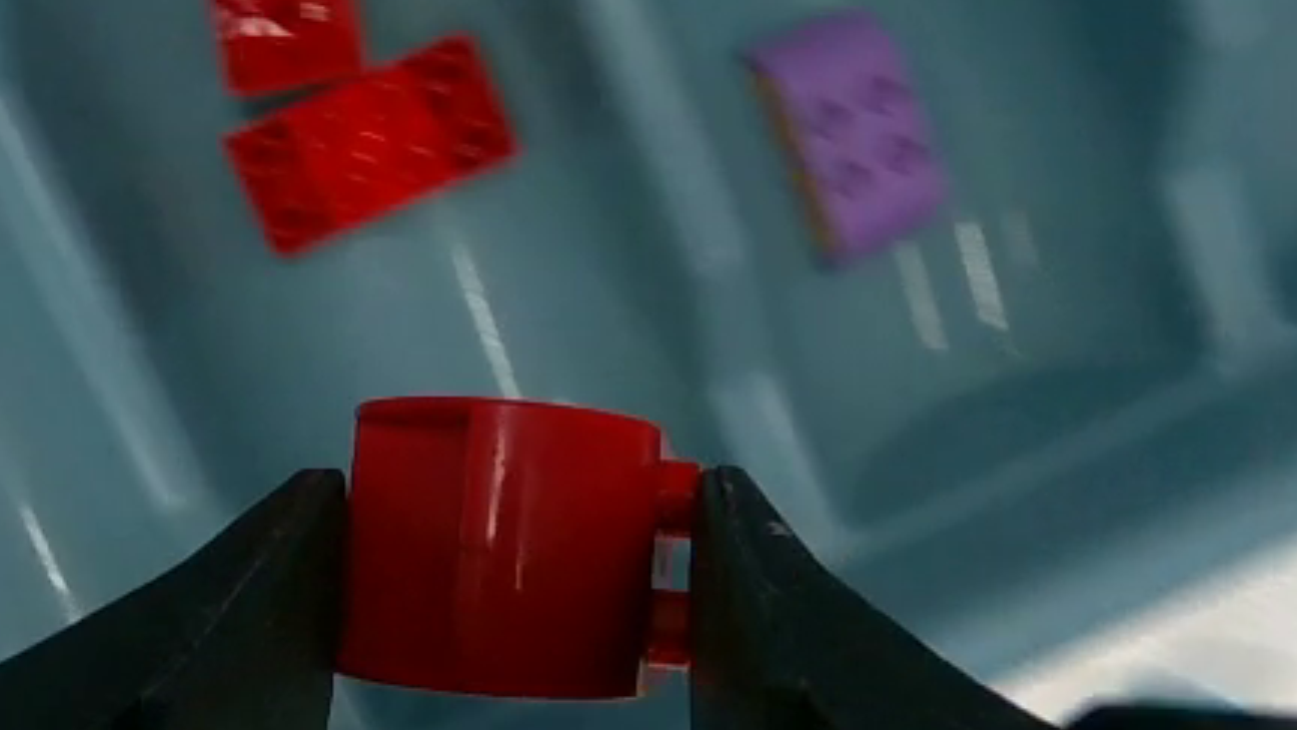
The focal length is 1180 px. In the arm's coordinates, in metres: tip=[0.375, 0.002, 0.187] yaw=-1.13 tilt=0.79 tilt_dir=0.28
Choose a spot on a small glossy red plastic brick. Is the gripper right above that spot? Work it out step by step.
Small glossy red plastic brick: at (502, 521)
Spot straight below the gripper: (497, 500)
Offset right in the picture ~ -0.002 m
Offset up in the picture ~ 0.002 m
Picture right, in the arm's axes = (cos(yaw), sin(yaw)) = (cos(-1.13), sin(-1.13)) = (0.427, -0.904)
Picture up, in the arm's axes = (-sin(yaw), cos(yaw)) = (0.904, 0.427)
Move = offset right * picture right + offset up * picture up = -0.002 * (0.427, -0.904) + 0.002 * (0.904, 0.427) = (0.001, 0.003) m
New position = tip + move = (0.375, 0.002) + (0.001, 0.003) = (0.376, 0.005) m
Length of the move = sqrt(0.001**2 + 0.003**2) = 0.003 m
Lined up (within 0.02 m)? 0.003 < 0.02, so yes
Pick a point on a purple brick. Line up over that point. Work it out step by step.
Purple brick: at (836, 85)
Spot straight below the gripper: (497, 500)
Offset right in the picture ~ 0.100 m
Offset up in the picture ~ 0.071 m
Picture right, in the arm's axes = (cos(yaw), sin(yaw)) = (cos(-1.13), sin(-1.13)) = (0.427, -0.904)
Picture up, in the arm's axes = (-sin(yaw), cos(yaw)) = (0.904, 0.427)
Move = offset right * picture right + offset up * picture up = 0.100 * (0.427, -0.904) + 0.071 * (0.904, 0.427) = (0.107, -0.060) m
New position = tip + move = (0.375, 0.002) + (0.107, -0.060) = (0.482, -0.058) m
Length of the move = sqrt(0.107**2 + (-0.060)**2) = 0.123 m
Lined up already (within 0.02 m)? 0.123 >= 0.02, so no
